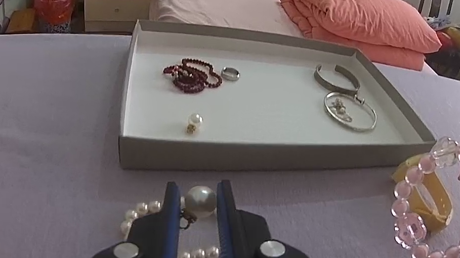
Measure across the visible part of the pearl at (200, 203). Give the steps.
Real size ≈ 1.3 cm
Edge pixels: (200, 186), (200, 218)
Size in pixels = 218 - 186 = 32 px
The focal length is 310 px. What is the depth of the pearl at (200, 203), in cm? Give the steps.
Depth = focal length · real size / size in pixels = 310 · 1.3 / 32 = 12.6 cm
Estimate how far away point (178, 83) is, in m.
0.326
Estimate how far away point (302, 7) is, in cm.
136.4
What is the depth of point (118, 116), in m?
0.281
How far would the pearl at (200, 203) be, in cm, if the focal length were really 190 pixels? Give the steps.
Depth = focal length · real size / size in pixels = 190 · 1.3 / 32 = 7.7 cm
